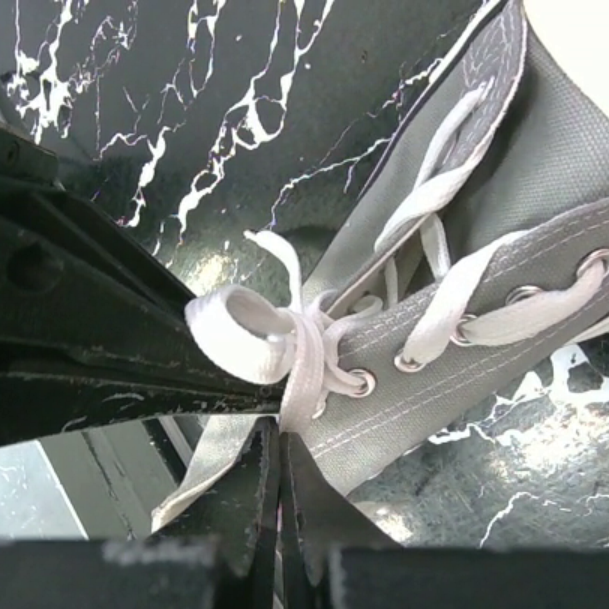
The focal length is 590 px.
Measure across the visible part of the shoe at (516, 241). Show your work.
True size: about 8.1 cm
Edges: (428, 91), (574, 341)
Apparent size = sqrt((574 - 428)^2 + (341 - 91)^2) = 290 px
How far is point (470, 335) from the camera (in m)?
0.146
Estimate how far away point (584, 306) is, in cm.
13.9
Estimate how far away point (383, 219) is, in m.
0.179
